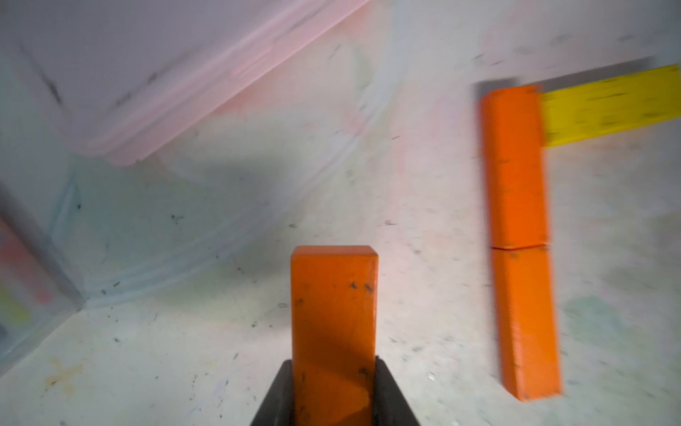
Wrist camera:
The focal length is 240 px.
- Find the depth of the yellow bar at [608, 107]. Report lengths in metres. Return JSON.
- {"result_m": 0.140}
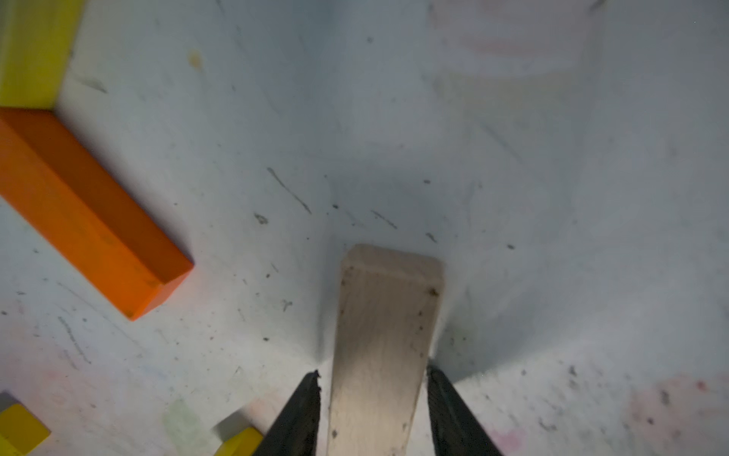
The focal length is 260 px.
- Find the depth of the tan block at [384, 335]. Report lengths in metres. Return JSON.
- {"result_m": 0.078}
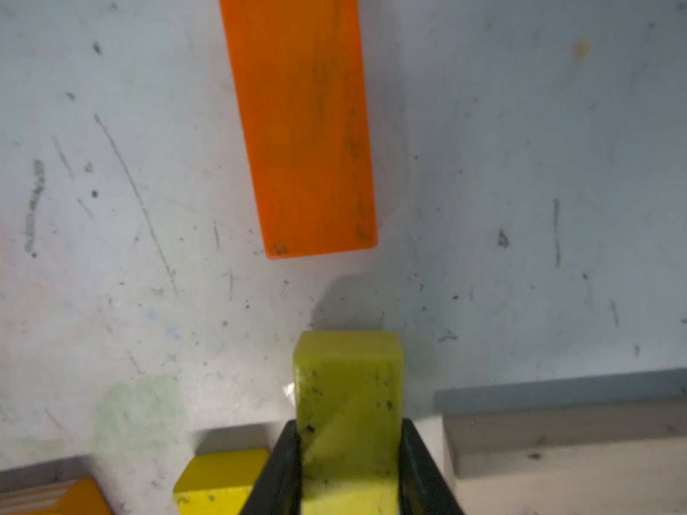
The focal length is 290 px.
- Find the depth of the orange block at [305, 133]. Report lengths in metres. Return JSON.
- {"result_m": 0.066}
